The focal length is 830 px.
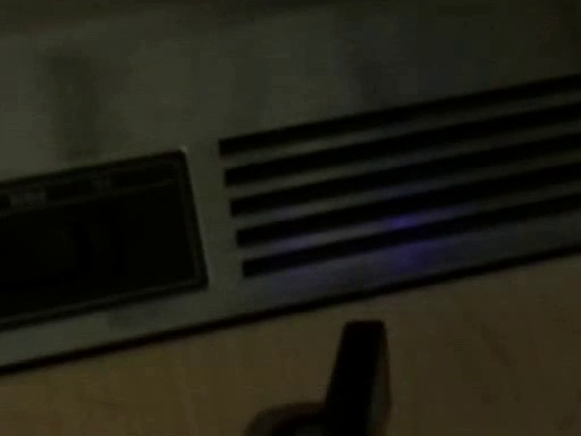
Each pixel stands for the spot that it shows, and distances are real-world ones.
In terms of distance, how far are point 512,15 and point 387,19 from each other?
0.027 meters

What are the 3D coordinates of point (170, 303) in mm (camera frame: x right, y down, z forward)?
(-24, 18, 177)

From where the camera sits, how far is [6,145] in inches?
7.31

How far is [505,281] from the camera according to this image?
6.82 inches

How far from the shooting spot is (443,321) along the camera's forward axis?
0.568 ft

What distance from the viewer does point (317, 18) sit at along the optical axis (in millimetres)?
184

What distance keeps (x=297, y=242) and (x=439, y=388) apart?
0.140ft

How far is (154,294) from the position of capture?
0.178 m

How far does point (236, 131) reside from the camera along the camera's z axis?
182 millimetres

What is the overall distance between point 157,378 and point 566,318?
0.086 metres

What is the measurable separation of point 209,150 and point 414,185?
4.3cm

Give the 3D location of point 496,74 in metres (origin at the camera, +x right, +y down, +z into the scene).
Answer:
(0.045, -0.031, 0.178)

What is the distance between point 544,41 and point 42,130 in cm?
10.7

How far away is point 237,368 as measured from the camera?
17.6 centimetres

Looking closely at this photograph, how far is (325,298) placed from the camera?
175mm

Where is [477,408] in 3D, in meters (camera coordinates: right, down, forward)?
(0.039, 0.040, 0.169)

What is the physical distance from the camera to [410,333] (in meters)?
0.173

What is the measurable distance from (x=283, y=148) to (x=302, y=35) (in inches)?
0.97
